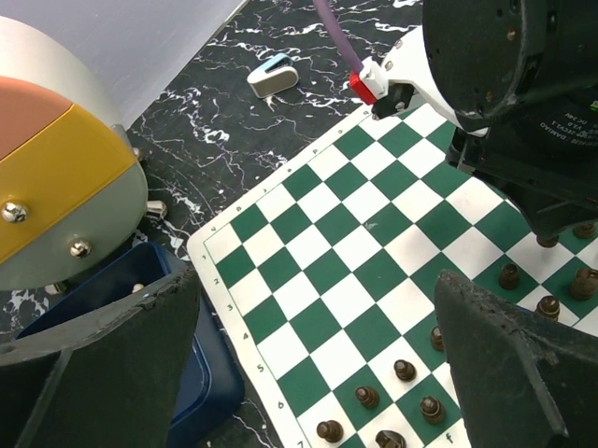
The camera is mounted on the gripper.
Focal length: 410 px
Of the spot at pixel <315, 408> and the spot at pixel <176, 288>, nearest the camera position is the spot at pixel <176, 288>.
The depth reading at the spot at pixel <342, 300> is 36.4 cm.
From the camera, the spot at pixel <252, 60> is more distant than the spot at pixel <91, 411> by 52.9 cm.
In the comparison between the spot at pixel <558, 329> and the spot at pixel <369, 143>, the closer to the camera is the spot at pixel <558, 329>.
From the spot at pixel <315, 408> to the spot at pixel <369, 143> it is 27.4 cm.
